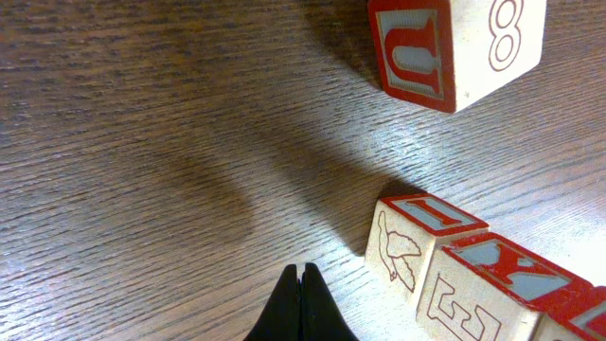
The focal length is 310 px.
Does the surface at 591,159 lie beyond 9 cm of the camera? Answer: Yes
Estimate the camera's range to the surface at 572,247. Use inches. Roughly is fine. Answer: 9
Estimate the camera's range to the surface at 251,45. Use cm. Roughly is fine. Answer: 8
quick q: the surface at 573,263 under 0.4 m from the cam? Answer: Yes
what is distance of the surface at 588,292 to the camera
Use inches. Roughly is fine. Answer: 3
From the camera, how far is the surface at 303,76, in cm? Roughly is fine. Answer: 9
